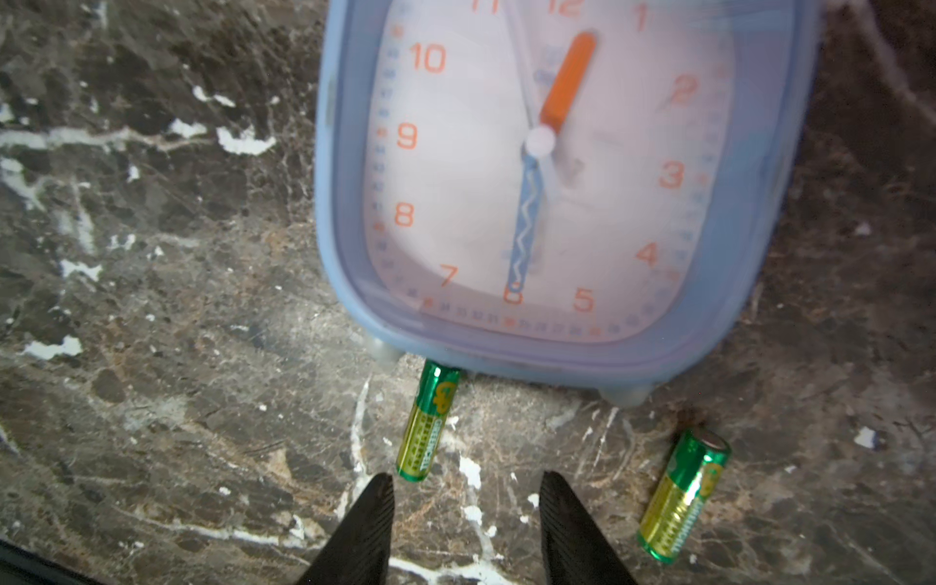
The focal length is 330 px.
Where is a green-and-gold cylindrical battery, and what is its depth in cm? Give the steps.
Location: (697, 464)
Opposite edges: (649, 552), (713, 432)
Span in the image = √((713 - 649)² + (552 - 432)²) = 136 px
Real span ≈ 5.0 cm
Depth = focal length × real span / span in the image = 330 × 5.0 / 136 = 12.1 cm
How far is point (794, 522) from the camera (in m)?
0.124
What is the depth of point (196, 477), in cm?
15.8
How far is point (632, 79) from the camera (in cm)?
6.8
